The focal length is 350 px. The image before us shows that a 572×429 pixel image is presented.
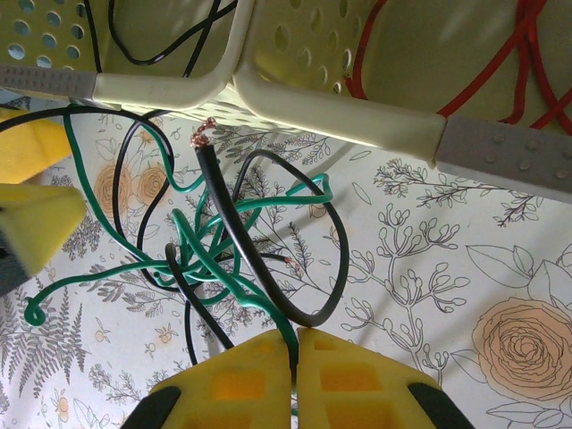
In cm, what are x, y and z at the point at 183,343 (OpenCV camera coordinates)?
(-6.4, 7.9, 21.3)

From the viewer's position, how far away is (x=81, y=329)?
0.840ft

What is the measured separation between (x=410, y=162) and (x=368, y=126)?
8.4 centimetres

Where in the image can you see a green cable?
(233,288)

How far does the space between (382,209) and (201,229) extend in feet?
0.348

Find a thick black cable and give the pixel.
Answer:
[233, 234]

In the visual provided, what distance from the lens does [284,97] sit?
9.6 centimetres

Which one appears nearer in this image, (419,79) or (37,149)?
(419,79)

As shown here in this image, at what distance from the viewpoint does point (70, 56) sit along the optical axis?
24.4cm

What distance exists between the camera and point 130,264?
217 millimetres

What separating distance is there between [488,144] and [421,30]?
11.2 cm

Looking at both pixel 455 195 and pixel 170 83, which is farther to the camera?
pixel 455 195

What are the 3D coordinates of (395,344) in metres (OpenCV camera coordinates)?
(0.049, 0.059, 0.158)

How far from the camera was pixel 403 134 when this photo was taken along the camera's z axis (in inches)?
3.20

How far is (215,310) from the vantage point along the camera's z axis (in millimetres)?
203

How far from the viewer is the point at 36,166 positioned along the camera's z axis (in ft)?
0.719

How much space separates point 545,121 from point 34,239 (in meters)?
0.211

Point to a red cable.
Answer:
(500, 54)

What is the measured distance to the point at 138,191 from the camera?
0.239 metres

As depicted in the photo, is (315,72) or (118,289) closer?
(315,72)
